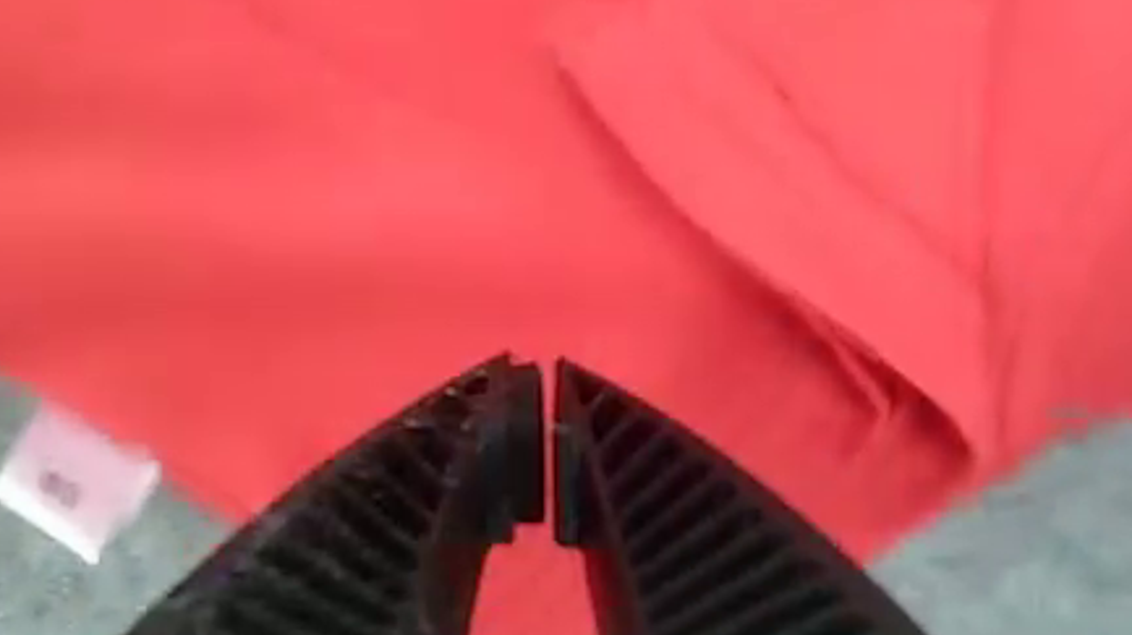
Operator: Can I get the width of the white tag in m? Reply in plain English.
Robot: Somewhere near 0.022 m.
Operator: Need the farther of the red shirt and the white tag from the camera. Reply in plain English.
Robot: Farther: the white tag
